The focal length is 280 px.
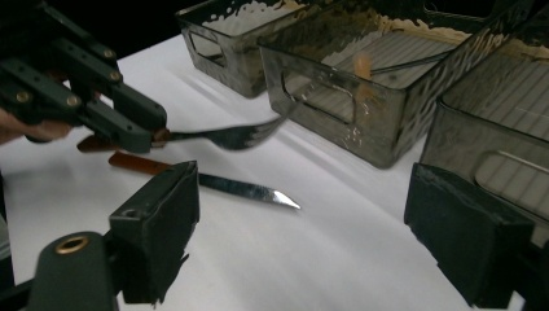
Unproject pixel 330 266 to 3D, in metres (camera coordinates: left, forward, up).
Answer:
(-0.037, 0.183, -0.072)

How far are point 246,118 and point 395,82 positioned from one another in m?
0.172

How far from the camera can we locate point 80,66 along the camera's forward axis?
0.609 ft

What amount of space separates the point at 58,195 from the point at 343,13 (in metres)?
0.377

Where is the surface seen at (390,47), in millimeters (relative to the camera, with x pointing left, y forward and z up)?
(-156, 378, 146)

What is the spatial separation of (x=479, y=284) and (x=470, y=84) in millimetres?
166

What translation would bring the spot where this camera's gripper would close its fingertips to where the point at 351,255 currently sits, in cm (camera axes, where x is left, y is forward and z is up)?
(-4.2, 7.3, -6.0)

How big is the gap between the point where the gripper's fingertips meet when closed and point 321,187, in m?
0.122

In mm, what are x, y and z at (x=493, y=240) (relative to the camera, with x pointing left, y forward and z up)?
(-49, 62, -19)

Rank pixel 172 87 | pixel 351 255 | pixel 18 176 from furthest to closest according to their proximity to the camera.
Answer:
pixel 172 87 > pixel 18 176 > pixel 351 255

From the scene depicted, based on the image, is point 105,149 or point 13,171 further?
point 13,171

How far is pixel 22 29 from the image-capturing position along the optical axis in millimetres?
176

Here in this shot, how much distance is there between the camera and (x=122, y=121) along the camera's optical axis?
0.551ft

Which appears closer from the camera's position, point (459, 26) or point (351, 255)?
point (351, 255)

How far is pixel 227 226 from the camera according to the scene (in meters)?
0.217

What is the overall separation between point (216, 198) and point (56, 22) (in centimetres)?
16.7

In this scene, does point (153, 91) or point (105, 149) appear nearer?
point (105, 149)

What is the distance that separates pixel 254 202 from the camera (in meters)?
0.228

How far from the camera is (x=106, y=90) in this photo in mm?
191

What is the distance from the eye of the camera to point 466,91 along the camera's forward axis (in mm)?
189

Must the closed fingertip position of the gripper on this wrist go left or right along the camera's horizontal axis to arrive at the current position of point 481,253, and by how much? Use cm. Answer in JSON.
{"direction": "right", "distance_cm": 4.0}

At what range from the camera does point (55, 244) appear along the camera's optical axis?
2.34 inches

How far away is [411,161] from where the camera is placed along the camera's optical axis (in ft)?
0.762

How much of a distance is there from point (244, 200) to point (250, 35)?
0.172 meters

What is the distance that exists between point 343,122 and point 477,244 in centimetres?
17.4

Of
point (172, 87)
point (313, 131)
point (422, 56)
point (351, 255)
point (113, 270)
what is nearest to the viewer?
point (113, 270)

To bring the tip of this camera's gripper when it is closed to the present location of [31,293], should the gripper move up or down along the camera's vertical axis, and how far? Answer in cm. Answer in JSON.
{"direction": "down", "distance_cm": 1.7}
